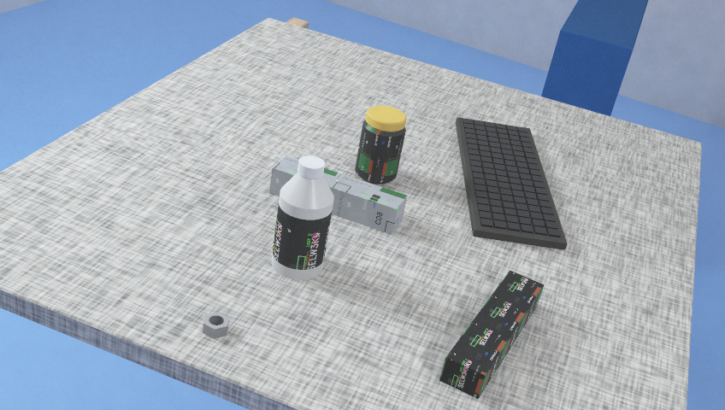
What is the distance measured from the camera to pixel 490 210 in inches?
47.50

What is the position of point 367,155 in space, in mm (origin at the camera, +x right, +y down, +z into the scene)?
(7, -72, 1224)

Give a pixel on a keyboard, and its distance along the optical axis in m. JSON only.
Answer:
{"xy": [507, 185], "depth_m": 1.272}

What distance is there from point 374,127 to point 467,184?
0.172 m

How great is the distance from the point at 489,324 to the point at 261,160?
18.40 inches

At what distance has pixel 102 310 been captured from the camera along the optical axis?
91.9 centimetres

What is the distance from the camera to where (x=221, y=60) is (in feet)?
5.075

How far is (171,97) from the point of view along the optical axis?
138.4 centimetres

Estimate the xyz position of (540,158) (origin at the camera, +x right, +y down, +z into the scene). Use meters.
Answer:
(0.295, -0.077, 1.408)

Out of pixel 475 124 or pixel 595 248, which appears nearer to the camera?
pixel 595 248

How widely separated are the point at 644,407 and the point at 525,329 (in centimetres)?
15.8

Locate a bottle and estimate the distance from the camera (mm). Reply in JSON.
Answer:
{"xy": [303, 222], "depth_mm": 978}

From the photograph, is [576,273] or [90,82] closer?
[576,273]

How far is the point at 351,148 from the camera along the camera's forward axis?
133.3 cm

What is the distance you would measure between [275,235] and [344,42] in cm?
80.1

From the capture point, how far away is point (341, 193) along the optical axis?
1137 millimetres

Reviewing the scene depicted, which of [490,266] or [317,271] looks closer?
[317,271]

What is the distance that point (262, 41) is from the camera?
1.656 metres

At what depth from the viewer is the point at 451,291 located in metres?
1.049
